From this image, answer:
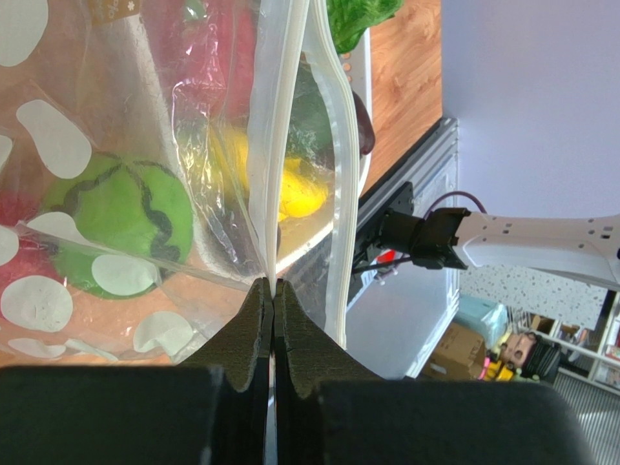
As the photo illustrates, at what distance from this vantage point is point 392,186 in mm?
708

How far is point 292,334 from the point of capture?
9.4 cm

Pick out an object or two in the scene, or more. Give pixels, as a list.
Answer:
- red fruit [2,286]
- striped green fruit [119,213]

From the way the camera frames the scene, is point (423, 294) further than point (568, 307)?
No

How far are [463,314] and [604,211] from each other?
2841 mm

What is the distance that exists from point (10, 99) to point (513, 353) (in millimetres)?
4391

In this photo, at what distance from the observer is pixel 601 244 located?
0.462 meters

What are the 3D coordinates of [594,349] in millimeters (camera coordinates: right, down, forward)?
(2516, 1038, 3901)

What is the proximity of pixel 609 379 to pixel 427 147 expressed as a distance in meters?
4.250

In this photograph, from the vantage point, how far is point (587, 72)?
676 mm

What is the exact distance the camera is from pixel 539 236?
51.4 cm

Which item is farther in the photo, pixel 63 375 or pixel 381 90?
pixel 381 90

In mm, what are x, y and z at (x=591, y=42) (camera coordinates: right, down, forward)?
(411, -279, 649)

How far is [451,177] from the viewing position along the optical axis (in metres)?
0.909

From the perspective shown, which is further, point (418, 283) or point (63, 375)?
point (418, 283)

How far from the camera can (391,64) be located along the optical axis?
61.6cm

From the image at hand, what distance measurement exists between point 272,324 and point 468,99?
810 millimetres

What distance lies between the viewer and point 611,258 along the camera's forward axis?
44.9cm
